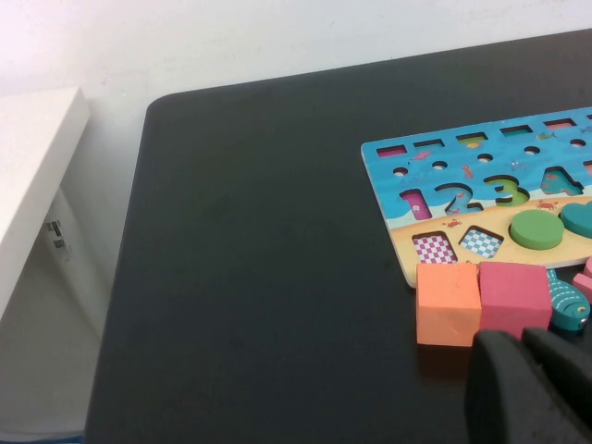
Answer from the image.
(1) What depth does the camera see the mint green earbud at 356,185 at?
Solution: Not in view
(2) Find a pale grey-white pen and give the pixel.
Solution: No pale grey-white pen in this image
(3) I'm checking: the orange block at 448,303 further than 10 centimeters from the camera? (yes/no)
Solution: Yes
